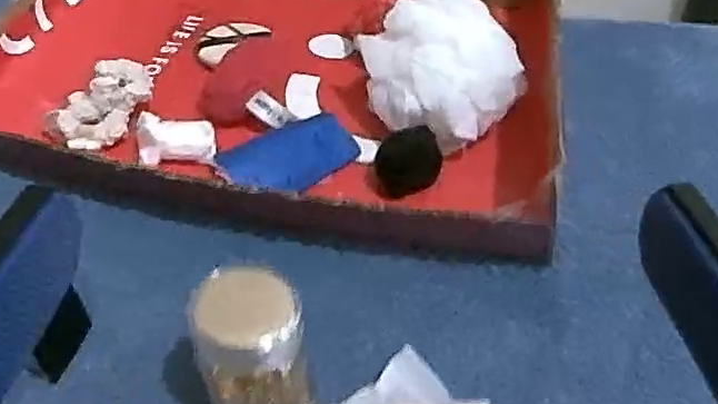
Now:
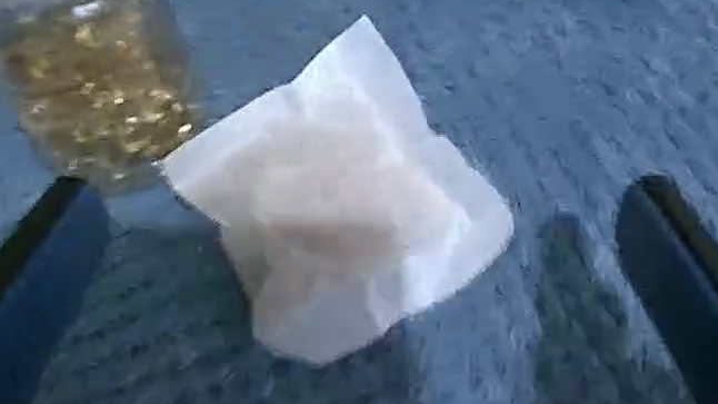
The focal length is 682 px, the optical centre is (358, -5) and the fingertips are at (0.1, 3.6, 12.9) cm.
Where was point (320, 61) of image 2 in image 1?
[386, 371]
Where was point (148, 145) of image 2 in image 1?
out of view
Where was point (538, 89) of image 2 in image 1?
[503, 375]
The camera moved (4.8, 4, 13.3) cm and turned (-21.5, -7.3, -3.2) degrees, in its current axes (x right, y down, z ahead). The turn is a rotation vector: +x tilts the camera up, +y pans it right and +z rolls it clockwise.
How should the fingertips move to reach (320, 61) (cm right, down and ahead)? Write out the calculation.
Match in image 1: (386, 371)
Lens distortion: noticeable, but triangulation still works here
Corrected for the turn = (386, 371) rotated by (21.5, 7.3, 3.2) degrees = (454, 88)
Shift in x = 454 - 320 = 134 px
Pixels from centre = 454 - 358 = 96 px
Depth = (focal length * move right - pixels from centre * move ahead) / shift = (682 * 4.8 - 96 * 13.3) / 134 = (3273.6 - 1276.8) / 134 = 1996.8 / 134 = 14.9 cm
Right of the camera = (x - centre x) * depth / focal length = (320 - 358) * 14.9 / 682 = -0.8 cm
Down from the camera = (y - centre y) * depth / focal length = (61 - (-5)) * 14.9 / 682 = 1.4 cm
Offset = (right, down, depth) - fingertips = (-0.8, 1.4, 14.9) - (0.1, 3.6, 12.9) = (-0.9, -2.2, 2.0) cm
Between the fingers? no
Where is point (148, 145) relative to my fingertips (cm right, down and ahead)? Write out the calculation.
Match in image 1: out of view, so can't triangulate
Depth ≈ 14.3 cm
Right of the camera ≈ -4.6 cm
Down from the camera ≈ 3.3 cm
Offset = (right, down, depth) - fingertips = (-4.6, 3.3, 14.3) - (0.1, 3.6, 12.9) = (-4.7, -0.3, 1.4) cm
Between the fingers? maybe
